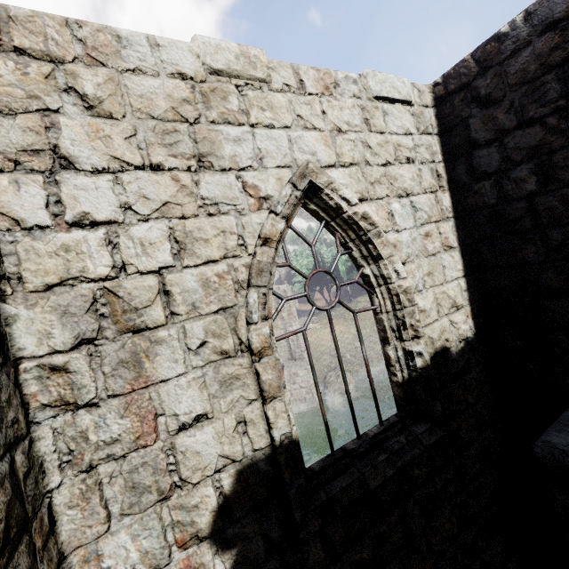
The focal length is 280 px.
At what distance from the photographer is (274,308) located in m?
27.1

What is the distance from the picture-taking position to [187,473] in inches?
84.9

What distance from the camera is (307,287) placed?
3.07m

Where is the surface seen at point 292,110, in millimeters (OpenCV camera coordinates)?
(80, -1842, 3016)

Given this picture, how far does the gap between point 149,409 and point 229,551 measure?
1307 mm

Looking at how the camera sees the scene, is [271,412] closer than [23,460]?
No

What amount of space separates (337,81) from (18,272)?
12.0ft

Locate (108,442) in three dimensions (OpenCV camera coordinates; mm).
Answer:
(-1210, 1087, 1960)

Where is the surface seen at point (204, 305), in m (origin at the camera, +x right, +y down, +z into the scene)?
(-0.66, 0.17, 2.37)

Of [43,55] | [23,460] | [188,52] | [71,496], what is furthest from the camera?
[188,52]

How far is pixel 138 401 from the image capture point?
2.07 meters

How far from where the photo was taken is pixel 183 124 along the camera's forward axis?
2465 mm

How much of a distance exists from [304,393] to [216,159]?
23148mm

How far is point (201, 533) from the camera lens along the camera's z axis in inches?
84.7

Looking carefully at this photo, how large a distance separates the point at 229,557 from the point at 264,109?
3950 mm

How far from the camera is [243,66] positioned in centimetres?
278

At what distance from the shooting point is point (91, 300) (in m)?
2.01

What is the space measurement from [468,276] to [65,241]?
4.69 meters

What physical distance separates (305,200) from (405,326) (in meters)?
1.89

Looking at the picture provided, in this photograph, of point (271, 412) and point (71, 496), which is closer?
point (71, 496)

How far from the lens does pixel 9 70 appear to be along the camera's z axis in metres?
1.95

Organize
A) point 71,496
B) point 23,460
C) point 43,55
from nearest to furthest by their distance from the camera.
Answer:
point 23,460
point 71,496
point 43,55

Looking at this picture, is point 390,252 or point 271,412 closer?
point 271,412
